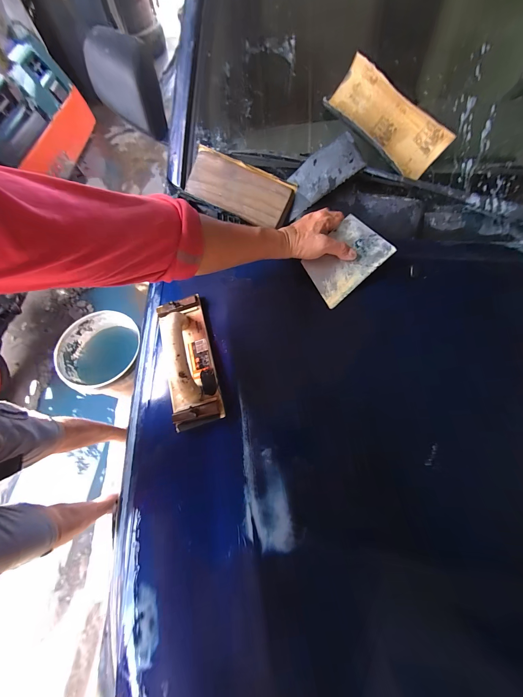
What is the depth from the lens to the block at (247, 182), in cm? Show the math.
Edges: (190, 170), (289, 211)
Actual size parallel to the image plane ≈ 22.9 cm
Apparent size = √((289 − 190)² + (211 − 170)²) = 107 px
Focal length ≈ 260 px
Distance from the camera = focal length × actual size / apparent size = 260 × 22.9 / 107 = 55.6 cm
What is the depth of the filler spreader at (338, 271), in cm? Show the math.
Edges: (324, 301), (389, 242)
Actual size parallel to the image plane ≈ 15.5 cm
Apparent size = √((389 − 324)² + (301 − 242)²) = 88 px
Distance from the camera = focal length × actual size / apparent size = 260 × 15.5 / 88 = 45.8 cm
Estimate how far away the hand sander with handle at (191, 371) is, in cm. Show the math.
Edges: (174, 301), (200, 424)
Actual size parallel to the image plane ≈ 20.3 cm
Apparent size = √((200 − 174)² + (424 − 301)²) = 126 px
Distance from the camera = focal length × actual size / apparent size = 260 × 20.3 / 126 = 41.9 cm
